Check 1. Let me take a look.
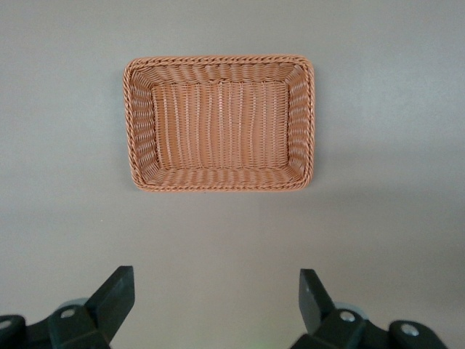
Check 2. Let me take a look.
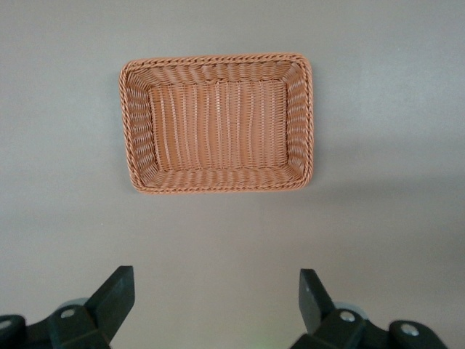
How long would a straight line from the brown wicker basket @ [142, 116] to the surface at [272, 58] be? 0.269 m
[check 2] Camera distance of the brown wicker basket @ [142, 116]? 0.549 m
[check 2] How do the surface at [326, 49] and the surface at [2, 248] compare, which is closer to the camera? The surface at [326, 49]
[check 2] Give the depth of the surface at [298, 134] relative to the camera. 0.535 m
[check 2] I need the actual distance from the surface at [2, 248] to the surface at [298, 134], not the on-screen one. 0.692 m
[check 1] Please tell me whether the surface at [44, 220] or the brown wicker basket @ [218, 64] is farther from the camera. The surface at [44, 220]
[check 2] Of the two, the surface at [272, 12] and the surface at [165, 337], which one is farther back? The surface at [165, 337]
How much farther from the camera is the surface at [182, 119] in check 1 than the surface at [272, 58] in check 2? 0.081 m
